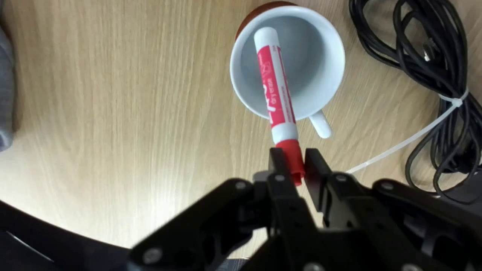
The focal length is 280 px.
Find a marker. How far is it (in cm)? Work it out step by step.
Position in the image: (278, 90)
Opposite edges: (267, 109), (292, 104)
Size in pixels = sqrt((292 - 267)^2 + (109 - 104)^2) = 25 px
Physical size ≈ 1.7 cm
Depth = focal length * physical size / size in pixels = 280 * 1.7 / 25 = 19.0 cm
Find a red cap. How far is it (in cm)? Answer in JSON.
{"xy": [289, 149], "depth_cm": 16.9}
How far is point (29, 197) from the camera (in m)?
0.419
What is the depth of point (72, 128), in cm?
36.1
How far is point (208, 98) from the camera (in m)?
0.336
